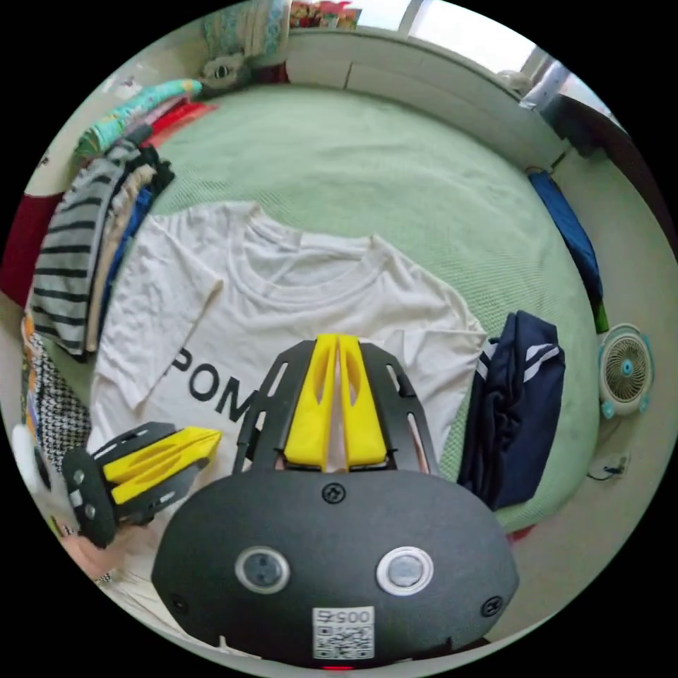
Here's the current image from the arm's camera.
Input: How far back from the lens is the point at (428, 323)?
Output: 8.4 inches
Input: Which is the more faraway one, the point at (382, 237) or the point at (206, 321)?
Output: the point at (382, 237)
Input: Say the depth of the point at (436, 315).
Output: 8.5 inches
